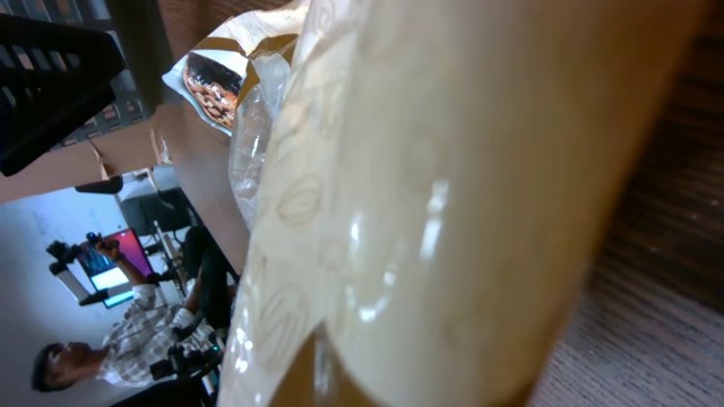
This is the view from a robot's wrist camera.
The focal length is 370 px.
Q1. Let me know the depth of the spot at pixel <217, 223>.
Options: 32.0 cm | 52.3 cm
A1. 52.3 cm

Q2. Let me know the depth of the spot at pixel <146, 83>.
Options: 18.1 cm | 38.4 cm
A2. 38.4 cm

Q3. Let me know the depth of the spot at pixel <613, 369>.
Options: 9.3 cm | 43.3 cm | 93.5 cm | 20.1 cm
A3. 9.3 cm

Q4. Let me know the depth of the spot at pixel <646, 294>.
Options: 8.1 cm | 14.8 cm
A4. 8.1 cm

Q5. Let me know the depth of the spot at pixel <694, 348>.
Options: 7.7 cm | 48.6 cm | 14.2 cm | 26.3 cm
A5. 7.7 cm

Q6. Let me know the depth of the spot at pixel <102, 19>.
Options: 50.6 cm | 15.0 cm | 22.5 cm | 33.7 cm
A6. 33.7 cm

